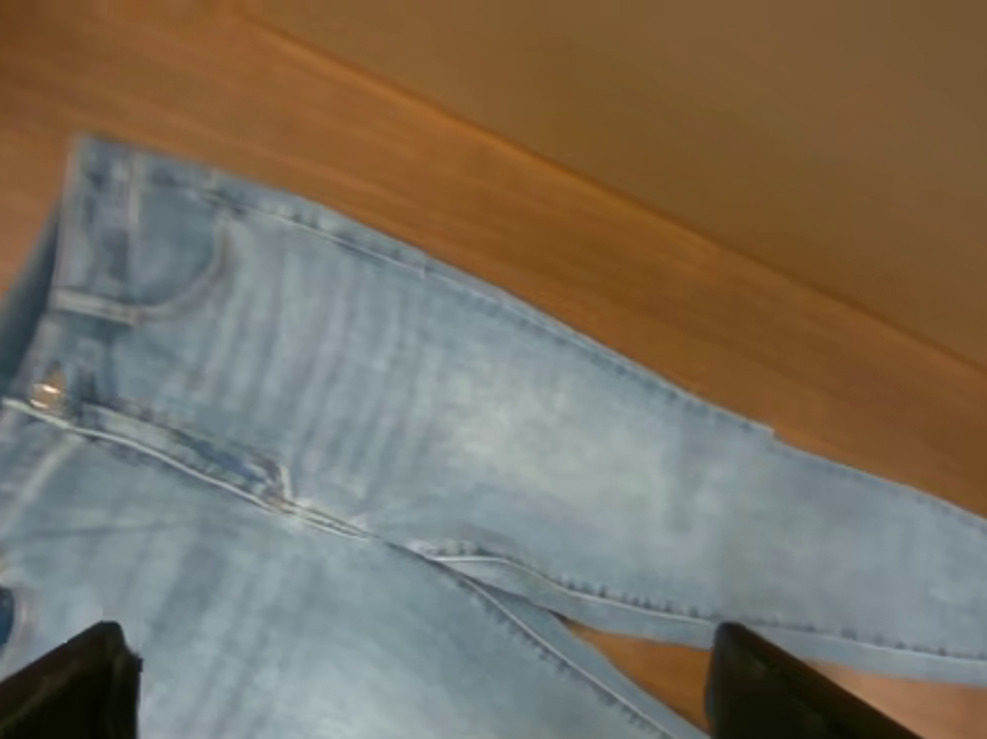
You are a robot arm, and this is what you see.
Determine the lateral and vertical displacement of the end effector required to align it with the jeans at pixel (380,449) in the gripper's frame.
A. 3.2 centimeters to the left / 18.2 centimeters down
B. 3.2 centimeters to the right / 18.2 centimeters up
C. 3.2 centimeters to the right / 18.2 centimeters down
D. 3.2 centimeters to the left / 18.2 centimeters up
A
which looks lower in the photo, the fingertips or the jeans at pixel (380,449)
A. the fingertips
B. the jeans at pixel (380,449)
A
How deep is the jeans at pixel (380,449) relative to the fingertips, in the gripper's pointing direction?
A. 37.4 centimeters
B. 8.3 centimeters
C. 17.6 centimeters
A
